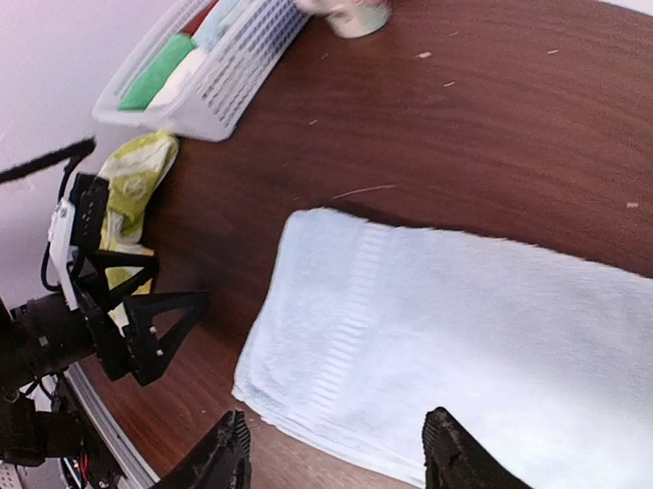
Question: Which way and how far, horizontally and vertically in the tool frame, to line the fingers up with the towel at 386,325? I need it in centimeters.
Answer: Right by 3.7 cm, then down by 6.5 cm

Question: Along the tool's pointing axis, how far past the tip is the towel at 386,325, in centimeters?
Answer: 13.6 cm

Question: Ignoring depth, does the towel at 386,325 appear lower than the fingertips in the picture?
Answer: No

